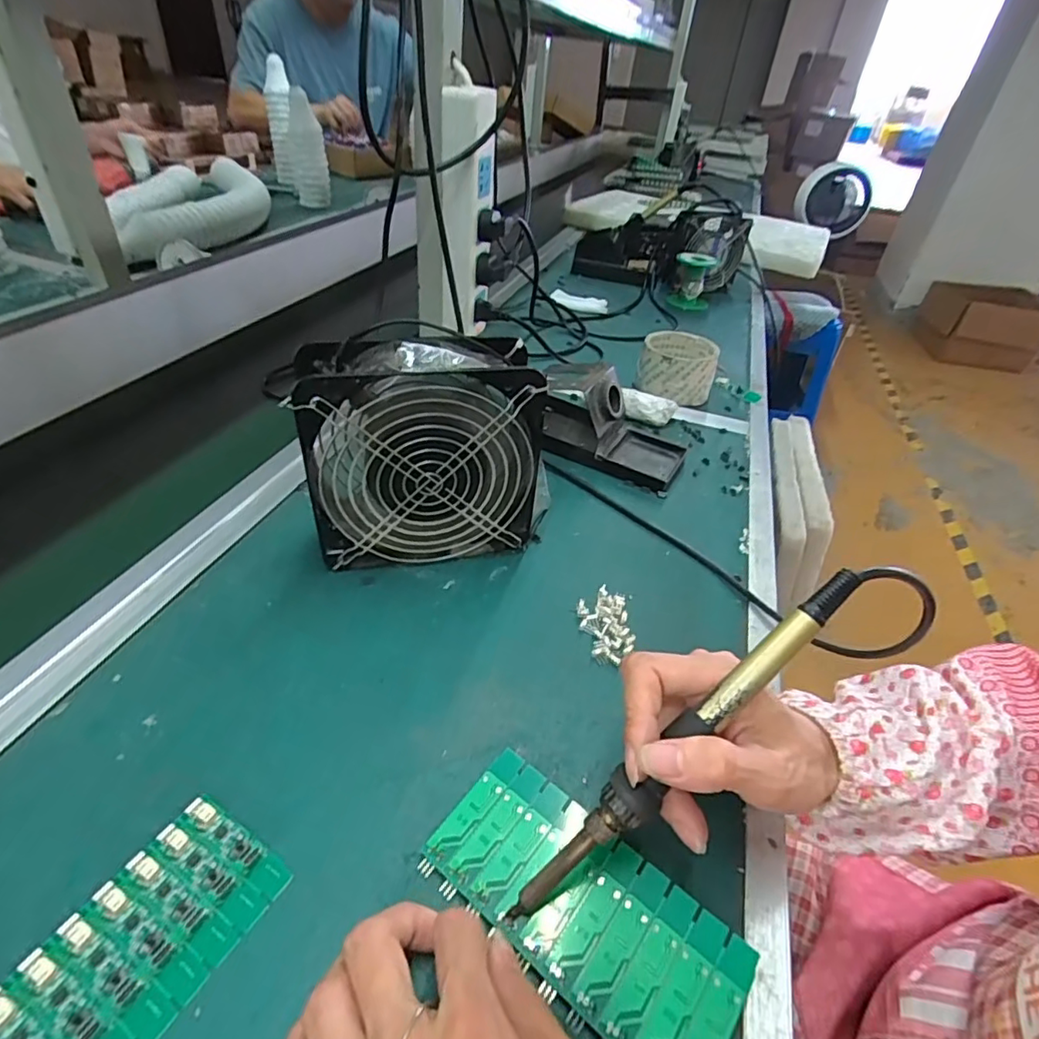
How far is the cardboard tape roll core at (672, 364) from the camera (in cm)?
64.2
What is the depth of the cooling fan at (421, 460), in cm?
38.3
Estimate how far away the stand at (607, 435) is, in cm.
53.0
